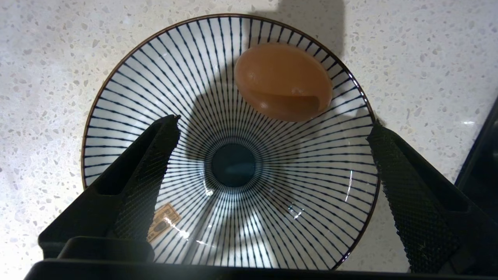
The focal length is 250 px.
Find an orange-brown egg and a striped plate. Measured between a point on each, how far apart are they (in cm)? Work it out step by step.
Orange-brown egg: pixel (283, 81), depth ≈ 13.8 cm
Striped plate: pixel (116, 97), depth ≈ 15.3 cm
Offset in the image plane ≈ 10.0 cm
Depth offset = 15.3 - 13.8 = 1.5 cm
Distance = sqrt(offset in the image plane^2 + depth offset^2) = sqrt(10.0^2 + 1.5^2) = 10.1 cm
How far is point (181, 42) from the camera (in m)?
0.152
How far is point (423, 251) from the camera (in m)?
0.080
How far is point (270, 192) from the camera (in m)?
0.174
